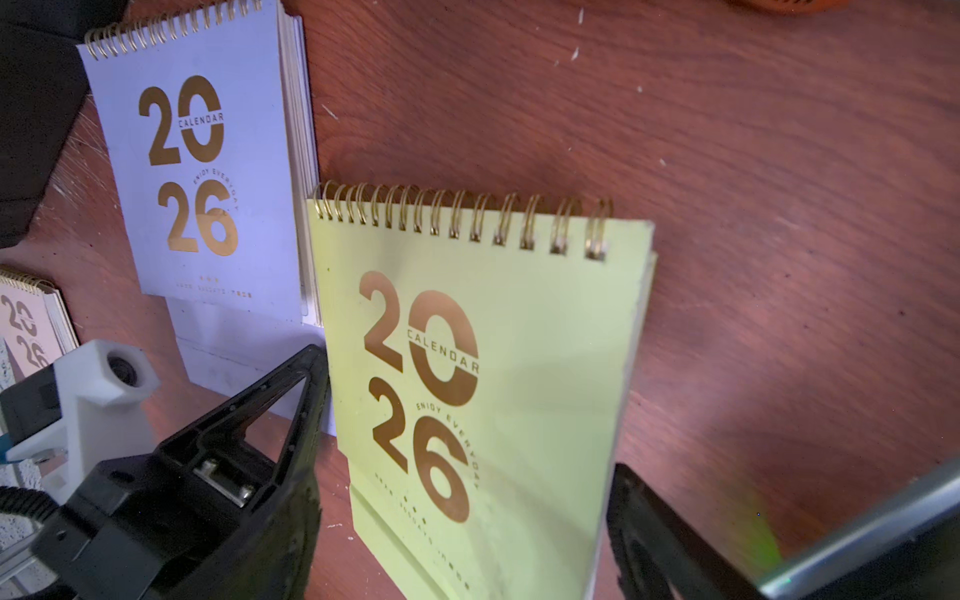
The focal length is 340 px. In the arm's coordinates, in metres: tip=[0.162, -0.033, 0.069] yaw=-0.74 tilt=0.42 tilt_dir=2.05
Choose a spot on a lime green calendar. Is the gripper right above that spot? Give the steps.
Lime green calendar: at (485, 301)
Spot straight below the gripper: (486, 446)
Error right in the picture ≈ -0.003 m
Error up in the picture ≈ 0.045 m
Picture right, in the arm's axes = (cos(yaw), sin(yaw)) = (cos(-0.74), sin(-0.74)) = (0.738, -0.674)
Picture up, in the arm's axes = (-sin(yaw), cos(yaw)) = (0.674, 0.738)
Move = error right × picture right + error up × picture up = -0.003 × (0.738, -0.674) + 0.045 × (0.674, 0.738) = (0.028, 0.035) m
Goal = tip + move = (0.162, -0.033) + (0.028, 0.035) = (0.190, 0.002) m
Distance to move = √(0.028² + 0.035²) = 0.045 m
Lined up (within 0.02 m)? 0.045 ≥ 0.02, so no
